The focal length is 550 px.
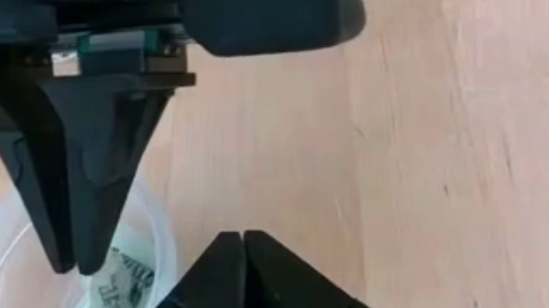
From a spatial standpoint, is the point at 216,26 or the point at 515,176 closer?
the point at 216,26

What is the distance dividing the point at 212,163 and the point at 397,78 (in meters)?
0.094

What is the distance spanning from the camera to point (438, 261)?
21.3 cm

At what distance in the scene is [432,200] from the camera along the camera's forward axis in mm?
226

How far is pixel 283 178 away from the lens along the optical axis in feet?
0.829

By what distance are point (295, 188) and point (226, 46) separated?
4.83 inches

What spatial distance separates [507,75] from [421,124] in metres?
0.039

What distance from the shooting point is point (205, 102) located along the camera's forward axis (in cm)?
29.3

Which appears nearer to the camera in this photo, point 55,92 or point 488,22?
point 55,92

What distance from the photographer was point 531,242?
0.683ft

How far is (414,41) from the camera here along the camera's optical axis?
272 mm

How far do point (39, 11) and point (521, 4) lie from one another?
20.9 cm

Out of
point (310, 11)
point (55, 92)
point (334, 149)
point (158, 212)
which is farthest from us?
point (334, 149)

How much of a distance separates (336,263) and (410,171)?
49 mm

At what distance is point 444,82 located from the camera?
0.836 feet

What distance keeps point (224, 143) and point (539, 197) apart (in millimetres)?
134

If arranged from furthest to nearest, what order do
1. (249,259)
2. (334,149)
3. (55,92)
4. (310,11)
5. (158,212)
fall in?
(334,149) → (158,212) → (55,92) → (310,11) → (249,259)

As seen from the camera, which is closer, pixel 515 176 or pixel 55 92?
pixel 55 92

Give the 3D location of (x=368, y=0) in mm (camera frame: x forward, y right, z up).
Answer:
(295, 46, 78)

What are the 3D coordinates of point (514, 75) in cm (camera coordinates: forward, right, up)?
(24.6, 9.6, 3.2)

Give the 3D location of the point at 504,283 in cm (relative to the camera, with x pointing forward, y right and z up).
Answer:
(20.3, 7.7, -4.5)

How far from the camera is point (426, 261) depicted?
0.705 ft

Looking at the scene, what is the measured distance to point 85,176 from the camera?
172 millimetres
